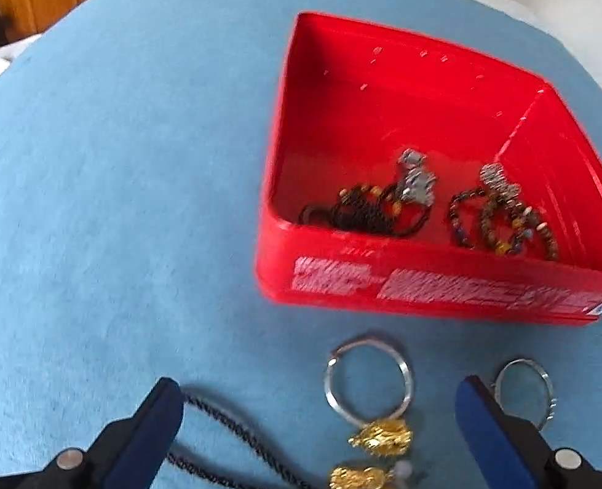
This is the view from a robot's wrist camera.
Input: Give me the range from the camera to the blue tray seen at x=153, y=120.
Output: blue tray not found
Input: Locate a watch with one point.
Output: no watch in this image
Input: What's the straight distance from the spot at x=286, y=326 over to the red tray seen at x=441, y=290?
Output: about 3.2 inches
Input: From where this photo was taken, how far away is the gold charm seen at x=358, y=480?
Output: about 5.8 inches
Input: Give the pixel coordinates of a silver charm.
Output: x=417, y=186
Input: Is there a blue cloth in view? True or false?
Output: true
